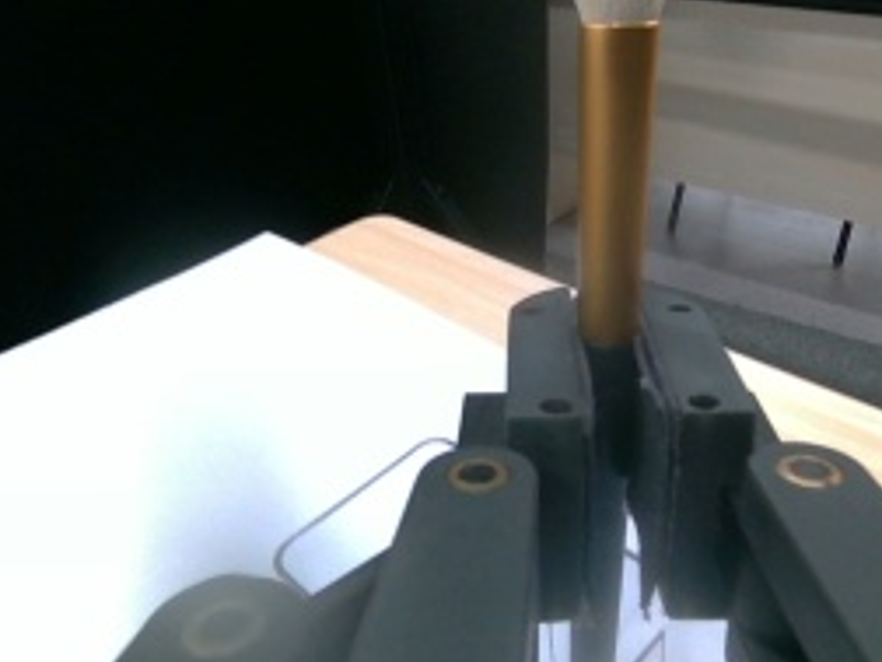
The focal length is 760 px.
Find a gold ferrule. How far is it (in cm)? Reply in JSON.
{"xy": [621, 47], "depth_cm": 8.0}
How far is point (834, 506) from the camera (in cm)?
6.4
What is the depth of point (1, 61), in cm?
101.9
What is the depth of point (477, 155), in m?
1.450
